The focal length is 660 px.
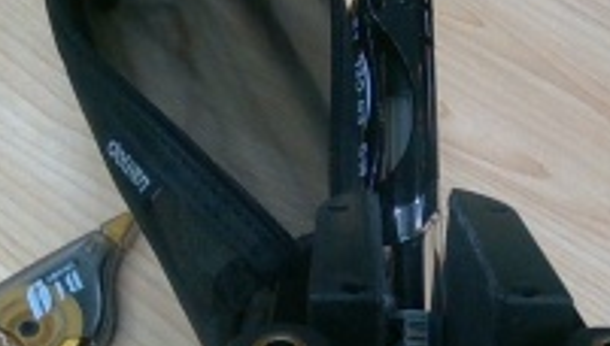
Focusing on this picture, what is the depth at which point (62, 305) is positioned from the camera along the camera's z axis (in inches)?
8.18

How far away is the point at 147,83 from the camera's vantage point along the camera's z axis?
284 millimetres

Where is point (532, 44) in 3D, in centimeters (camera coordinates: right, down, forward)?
(11.3, -6.3, 32.3)

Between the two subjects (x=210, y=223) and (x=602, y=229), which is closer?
(x=210, y=223)

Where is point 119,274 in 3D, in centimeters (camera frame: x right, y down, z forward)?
(-6.4, 3.5, 23.1)

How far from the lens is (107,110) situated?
181mm

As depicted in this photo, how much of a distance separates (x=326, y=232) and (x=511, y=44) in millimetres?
261

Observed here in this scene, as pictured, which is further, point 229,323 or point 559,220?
point 559,220

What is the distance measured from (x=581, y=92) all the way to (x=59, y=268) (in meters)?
0.238

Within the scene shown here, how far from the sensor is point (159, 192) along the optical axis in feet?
0.571

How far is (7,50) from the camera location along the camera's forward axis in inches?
11.32

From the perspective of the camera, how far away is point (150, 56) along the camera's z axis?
11.52 inches

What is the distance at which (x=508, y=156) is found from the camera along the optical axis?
0.279 metres

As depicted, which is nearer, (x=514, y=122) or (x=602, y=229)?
(x=602, y=229)

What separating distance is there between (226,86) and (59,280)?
11.2cm

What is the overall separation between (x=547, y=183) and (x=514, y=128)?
31 millimetres

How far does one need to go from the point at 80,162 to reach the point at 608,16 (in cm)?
27.1

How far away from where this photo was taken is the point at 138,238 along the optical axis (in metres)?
0.239

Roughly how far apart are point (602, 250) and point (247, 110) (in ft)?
0.509

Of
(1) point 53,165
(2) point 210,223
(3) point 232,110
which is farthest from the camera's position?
(3) point 232,110

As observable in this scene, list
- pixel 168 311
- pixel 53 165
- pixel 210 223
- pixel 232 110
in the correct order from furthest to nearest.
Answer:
pixel 232 110, pixel 53 165, pixel 168 311, pixel 210 223

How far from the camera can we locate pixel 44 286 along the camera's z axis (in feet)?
0.689

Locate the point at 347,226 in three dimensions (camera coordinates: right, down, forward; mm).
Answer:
(6, 8, 93)
